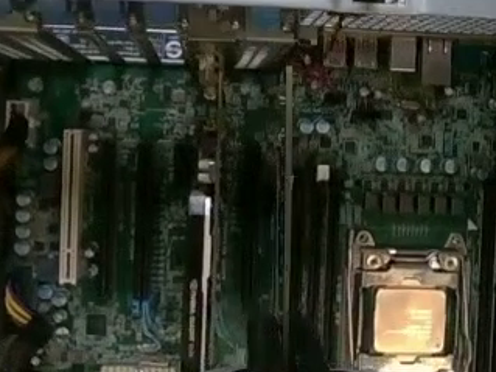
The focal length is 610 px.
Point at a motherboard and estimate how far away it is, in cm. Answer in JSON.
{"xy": [154, 232], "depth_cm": 35.4}
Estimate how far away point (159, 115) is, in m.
0.355
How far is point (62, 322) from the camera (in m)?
0.353
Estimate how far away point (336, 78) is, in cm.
36.0
